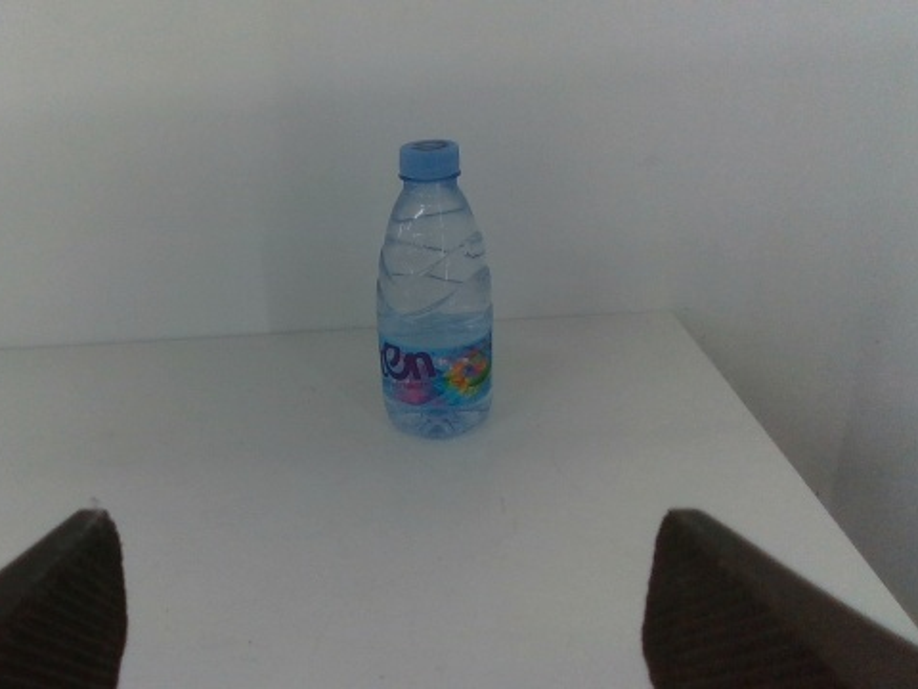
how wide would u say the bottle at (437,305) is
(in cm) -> About 6 centimetres.
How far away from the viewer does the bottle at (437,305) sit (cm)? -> About 47 centimetres.
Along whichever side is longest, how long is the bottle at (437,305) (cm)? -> About 17 centimetres.
